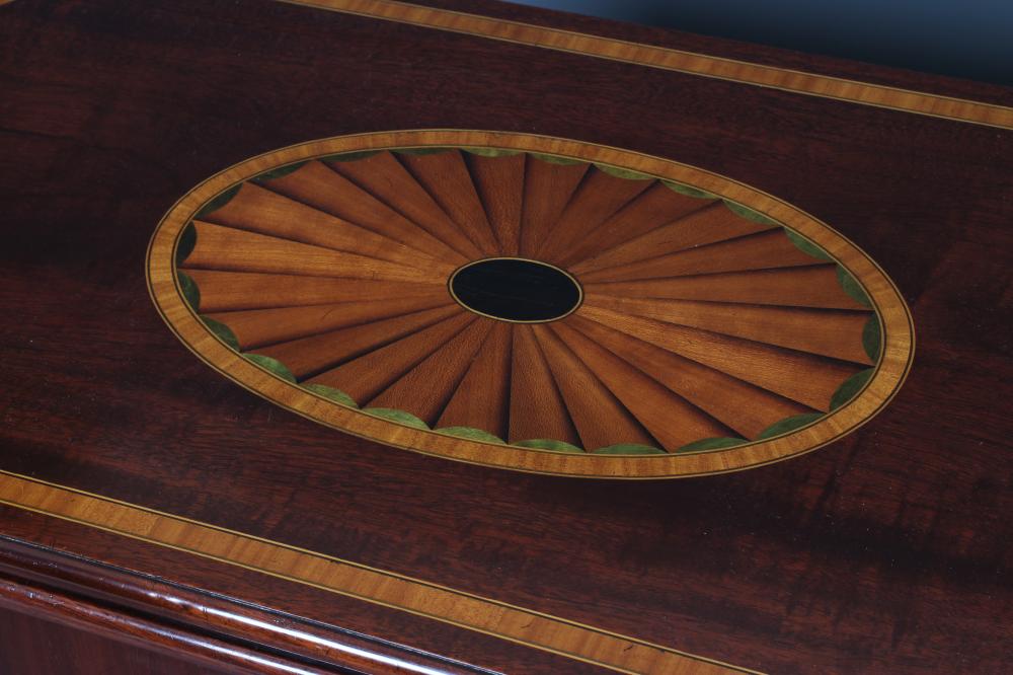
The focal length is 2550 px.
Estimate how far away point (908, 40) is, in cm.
119.2
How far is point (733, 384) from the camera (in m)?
0.943
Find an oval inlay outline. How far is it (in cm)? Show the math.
Location: (500, 452)
Edges: (148, 270), (908, 355)
Size in the image = √((908 - 148)² + (355 - 270)²) = 765 px
True size ≈ 28.7 cm
Distance from the camera = focal length · true size / size in the image = 2550 · 28.7 / 765 = 95.7 cm
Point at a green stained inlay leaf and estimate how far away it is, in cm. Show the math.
Location: (629, 450)
Edges: (593, 450), (668, 453)
Size in the image = √((668 - 593)² + (453 - 450)²) = 75 px
True size ≈ 2.7 cm
Distance from the camera = focal length · true size / size in the image = 2550 · 2.7 / 75 = 91.8 cm
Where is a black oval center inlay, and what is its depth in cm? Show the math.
Location: (516, 290)
Edges: (450, 283), (580, 296)
Size in the image = √((580 - 450)² + (296 - 283)²) = 131 px
True size ≈ 5.1 cm
Distance from the camera = focal length · true size / size in the image = 2550 · 5.1 / 131 = 99.3 cm
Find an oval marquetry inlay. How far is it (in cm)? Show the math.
Location: (531, 301)
Edges: (148, 258), (908, 350)
Size in the image = √((908 - 148)² + (350 - 258)²) = 766 px
True size ≈ 29.3 cm
Distance from the camera = focal length · true size / size in the image = 2550 · 29.3 / 766 = 97.5 cm
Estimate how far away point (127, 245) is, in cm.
98.7
